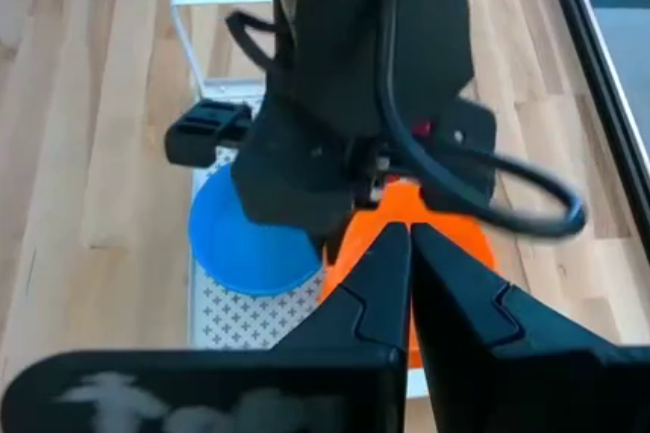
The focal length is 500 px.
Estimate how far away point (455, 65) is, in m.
0.173
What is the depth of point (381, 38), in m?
0.158
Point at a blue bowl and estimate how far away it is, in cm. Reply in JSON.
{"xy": [259, 259], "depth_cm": 42.9}
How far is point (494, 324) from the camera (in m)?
0.063
